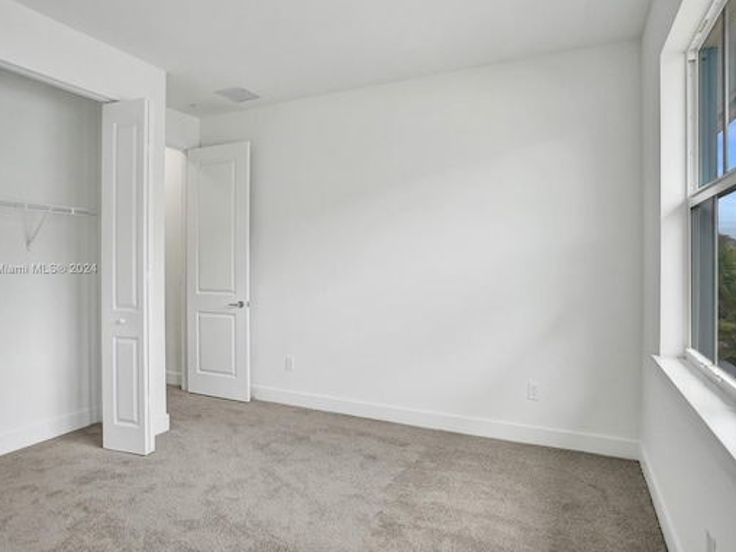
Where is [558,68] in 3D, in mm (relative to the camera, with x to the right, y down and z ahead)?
(1350, -1468, 3293)

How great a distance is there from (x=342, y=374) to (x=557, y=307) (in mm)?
1876

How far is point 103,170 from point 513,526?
11.2 feet

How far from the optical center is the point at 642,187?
3.04 meters

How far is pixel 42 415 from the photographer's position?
11.8ft

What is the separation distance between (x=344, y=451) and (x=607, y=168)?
2636 mm

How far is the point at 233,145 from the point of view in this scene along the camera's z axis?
450 cm

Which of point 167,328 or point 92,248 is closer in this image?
point 92,248

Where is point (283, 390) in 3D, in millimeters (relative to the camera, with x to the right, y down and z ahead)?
(-788, 1065, 4419)

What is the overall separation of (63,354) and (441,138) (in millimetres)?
3448

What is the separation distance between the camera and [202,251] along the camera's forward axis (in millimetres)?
4719

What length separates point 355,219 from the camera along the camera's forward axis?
4062mm

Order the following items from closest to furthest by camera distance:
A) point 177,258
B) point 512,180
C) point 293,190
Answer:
point 512,180, point 293,190, point 177,258

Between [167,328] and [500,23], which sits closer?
[500,23]

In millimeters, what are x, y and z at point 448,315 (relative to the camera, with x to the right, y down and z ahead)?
(631, 305, 3685)

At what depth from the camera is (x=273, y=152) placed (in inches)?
176

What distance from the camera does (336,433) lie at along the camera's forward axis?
3.61m

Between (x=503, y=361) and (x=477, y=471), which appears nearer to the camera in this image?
(x=477, y=471)

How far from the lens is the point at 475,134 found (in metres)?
3.57

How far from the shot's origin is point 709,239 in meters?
2.07

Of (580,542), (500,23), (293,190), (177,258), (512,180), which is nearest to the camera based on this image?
(580,542)

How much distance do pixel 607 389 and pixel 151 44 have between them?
3.92 metres

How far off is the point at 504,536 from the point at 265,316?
292cm
